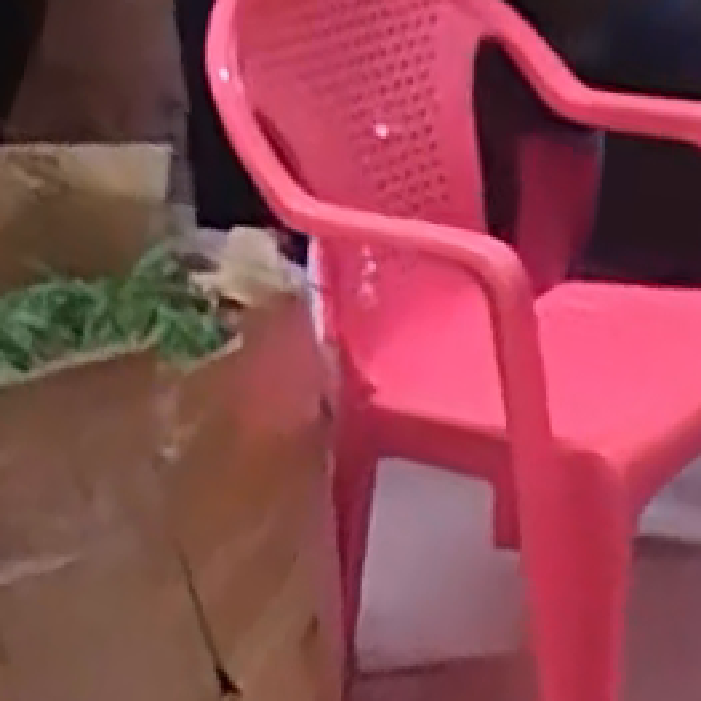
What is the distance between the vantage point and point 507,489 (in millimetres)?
1205

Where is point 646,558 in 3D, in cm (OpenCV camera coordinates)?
(32.1, 22.6, 163.3)

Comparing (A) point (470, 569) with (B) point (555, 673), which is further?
(A) point (470, 569)

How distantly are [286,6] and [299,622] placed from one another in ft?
1.911

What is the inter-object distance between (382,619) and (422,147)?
511mm

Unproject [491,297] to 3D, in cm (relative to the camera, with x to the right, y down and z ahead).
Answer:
(10.3, -3.9, 110.6)

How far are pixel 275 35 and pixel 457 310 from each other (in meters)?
0.373

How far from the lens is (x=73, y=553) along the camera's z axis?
0.931 m

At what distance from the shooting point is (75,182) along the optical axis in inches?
53.96

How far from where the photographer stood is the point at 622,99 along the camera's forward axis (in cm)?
144.6

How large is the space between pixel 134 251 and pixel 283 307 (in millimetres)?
242

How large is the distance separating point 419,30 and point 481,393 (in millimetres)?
398

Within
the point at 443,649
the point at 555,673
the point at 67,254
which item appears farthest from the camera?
the point at 443,649

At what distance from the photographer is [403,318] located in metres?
1.203

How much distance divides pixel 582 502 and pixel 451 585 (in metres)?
0.503

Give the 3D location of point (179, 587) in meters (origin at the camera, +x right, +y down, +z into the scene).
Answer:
(-0.103, 0.146, 0.952)

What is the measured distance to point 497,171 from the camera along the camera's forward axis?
1.973 metres

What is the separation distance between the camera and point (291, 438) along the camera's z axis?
1264 millimetres

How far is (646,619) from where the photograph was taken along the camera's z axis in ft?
5.001

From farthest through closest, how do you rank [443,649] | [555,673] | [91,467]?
[443,649] > [555,673] > [91,467]

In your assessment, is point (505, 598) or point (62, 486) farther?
point (505, 598)

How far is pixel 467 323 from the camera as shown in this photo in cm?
115.0

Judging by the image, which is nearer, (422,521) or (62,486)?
(62,486)
